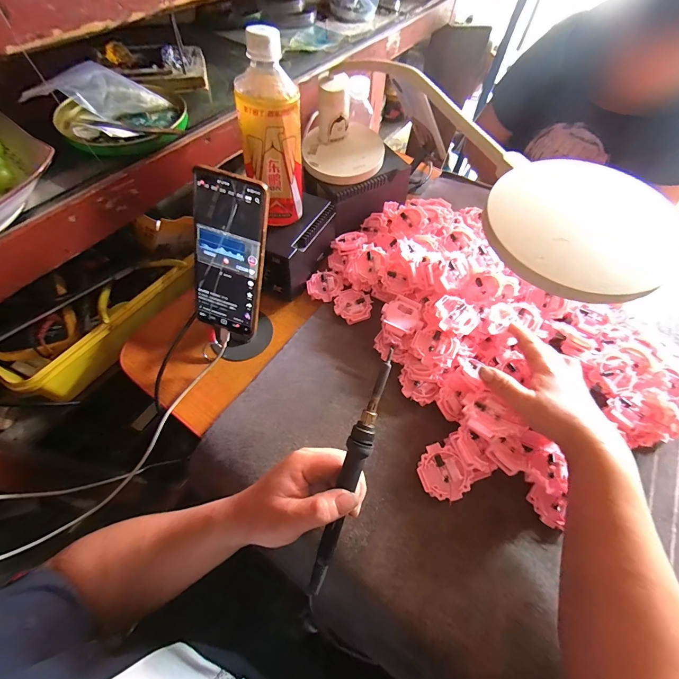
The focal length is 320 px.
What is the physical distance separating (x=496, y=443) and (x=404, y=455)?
0.096 m

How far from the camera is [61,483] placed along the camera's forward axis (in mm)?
456

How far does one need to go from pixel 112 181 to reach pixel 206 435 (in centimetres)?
28.2

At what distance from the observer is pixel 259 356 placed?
1.377 feet

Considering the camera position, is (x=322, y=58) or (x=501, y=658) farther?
(x=322, y=58)

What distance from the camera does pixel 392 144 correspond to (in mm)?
1018

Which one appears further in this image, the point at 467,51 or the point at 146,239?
the point at 467,51

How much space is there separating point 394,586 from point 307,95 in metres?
0.638

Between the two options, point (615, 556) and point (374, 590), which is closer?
point (615, 556)

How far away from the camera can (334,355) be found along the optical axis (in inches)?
16.60

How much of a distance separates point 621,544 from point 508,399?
13.2 cm

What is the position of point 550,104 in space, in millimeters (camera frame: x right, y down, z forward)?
(506, -563, 756)

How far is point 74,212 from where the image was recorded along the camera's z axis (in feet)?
0.995

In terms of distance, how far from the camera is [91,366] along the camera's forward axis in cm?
42.6

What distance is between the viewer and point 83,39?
271 millimetres

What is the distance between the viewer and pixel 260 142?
336 mm

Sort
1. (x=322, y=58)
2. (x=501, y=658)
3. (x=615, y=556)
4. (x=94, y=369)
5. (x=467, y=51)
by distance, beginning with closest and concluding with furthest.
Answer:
(x=615, y=556) < (x=501, y=658) < (x=94, y=369) < (x=322, y=58) < (x=467, y=51)

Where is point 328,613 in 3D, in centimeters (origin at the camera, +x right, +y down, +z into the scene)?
(-1.0, 25.9, 29.9)

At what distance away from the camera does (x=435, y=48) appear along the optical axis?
81.4 centimetres

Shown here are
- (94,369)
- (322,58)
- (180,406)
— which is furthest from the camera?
(322,58)

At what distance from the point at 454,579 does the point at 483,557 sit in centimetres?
3.7

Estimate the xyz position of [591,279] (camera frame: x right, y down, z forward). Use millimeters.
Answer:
(150, -35, 187)

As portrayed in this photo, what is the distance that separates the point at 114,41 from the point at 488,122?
841 mm
